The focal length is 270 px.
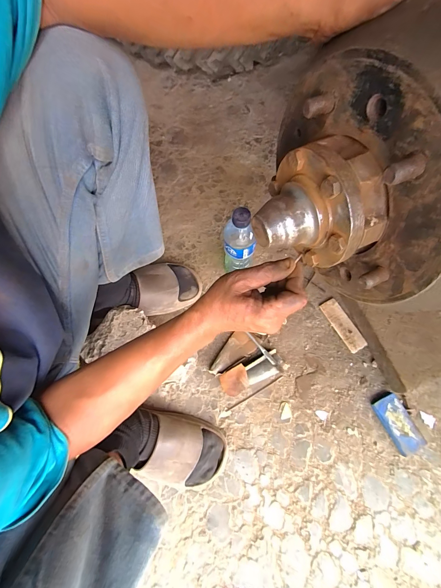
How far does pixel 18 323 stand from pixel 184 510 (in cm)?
46.5

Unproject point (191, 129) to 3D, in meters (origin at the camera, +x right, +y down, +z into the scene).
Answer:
(-0.091, -0.507, 0.840)

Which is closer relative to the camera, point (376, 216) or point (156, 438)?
point (376, 216)

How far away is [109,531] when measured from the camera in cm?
31.5

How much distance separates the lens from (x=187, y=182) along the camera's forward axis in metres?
0.779

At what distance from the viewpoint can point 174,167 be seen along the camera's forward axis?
0.791 m

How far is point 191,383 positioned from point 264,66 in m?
1.048

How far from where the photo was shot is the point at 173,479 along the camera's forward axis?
0.498 metres

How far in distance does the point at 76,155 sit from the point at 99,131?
3.6cm

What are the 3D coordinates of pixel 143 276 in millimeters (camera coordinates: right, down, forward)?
(-172, -40, 611)

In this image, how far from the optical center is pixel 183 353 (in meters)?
0.327

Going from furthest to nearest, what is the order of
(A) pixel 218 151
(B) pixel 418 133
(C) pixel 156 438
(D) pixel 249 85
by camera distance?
(D) pixel 249 85
(A) pixel 218 151
(C) pixel 156 438
(B) pixel 418 133

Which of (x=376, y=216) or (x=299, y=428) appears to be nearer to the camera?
(x=376, y=216)

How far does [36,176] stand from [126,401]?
10.67 inches

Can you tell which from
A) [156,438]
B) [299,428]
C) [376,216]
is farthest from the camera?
[299,428]

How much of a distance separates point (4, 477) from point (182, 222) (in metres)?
0.630

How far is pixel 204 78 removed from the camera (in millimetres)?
902

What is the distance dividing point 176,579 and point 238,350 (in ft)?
1.360

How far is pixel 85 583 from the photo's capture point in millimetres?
265

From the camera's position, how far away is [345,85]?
21.1 centimetres

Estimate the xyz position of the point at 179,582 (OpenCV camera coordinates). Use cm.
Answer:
(-7.1, 50.5, 47.7)

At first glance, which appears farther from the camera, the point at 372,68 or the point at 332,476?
the point at 332,476

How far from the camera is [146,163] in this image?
0.396 m
